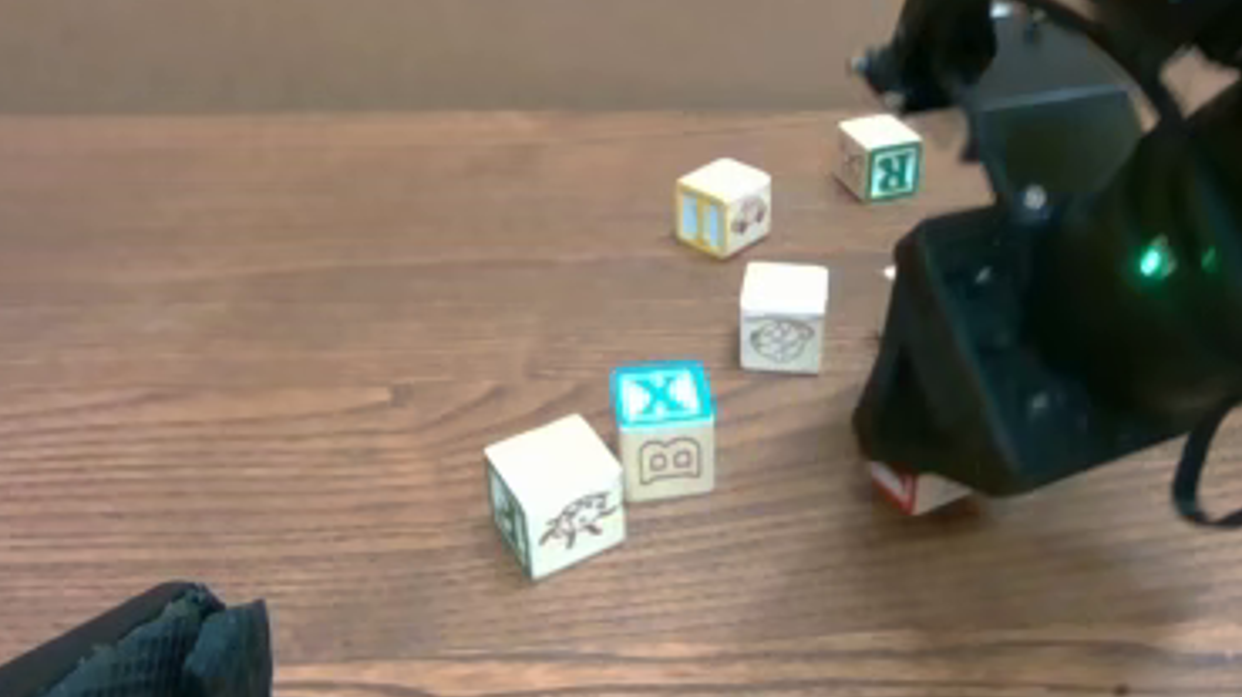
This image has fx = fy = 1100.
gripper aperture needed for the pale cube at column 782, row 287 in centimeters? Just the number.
3.0
